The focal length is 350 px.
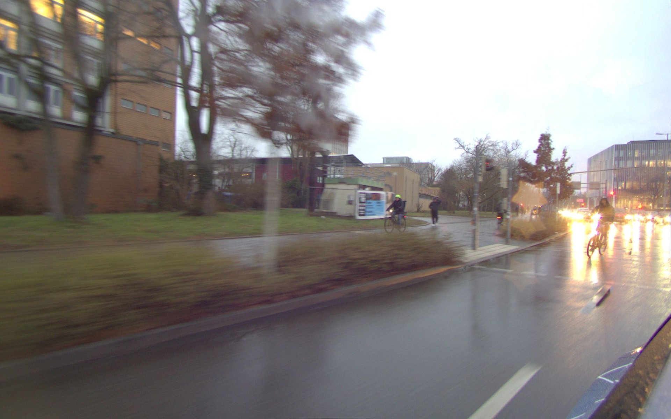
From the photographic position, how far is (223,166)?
22816mm

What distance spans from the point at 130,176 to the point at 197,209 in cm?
972

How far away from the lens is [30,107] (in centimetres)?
2911

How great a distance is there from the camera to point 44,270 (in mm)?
3624

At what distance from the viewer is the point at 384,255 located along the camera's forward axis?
23.4 feet

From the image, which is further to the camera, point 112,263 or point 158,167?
point 158,167

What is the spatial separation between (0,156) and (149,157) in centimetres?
796

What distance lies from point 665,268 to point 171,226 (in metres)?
14.8

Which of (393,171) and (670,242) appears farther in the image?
(393,171)

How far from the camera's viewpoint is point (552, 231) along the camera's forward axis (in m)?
18.6

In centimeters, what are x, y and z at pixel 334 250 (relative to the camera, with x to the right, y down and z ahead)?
(7, 88, 695)

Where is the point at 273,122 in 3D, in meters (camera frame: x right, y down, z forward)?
(-0.99, -1.38, 5.99)

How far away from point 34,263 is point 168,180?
2078cm

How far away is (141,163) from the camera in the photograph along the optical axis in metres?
23.7

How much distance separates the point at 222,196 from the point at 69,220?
13.3 meters

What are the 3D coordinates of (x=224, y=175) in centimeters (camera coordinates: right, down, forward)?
(-780, -208, 2534)

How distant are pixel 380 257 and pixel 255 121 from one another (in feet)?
11.3

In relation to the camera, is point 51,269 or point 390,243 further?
point 390,243

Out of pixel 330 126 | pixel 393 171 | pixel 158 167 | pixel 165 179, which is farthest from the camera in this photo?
pixel 393 171

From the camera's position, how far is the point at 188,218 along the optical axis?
1576 cm

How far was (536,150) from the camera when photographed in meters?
19.8

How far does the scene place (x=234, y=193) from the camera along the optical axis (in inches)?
1057

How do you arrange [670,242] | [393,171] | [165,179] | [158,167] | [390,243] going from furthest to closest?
[393,171]
[158,167]
[165,179]
[670,242]
[390,243]
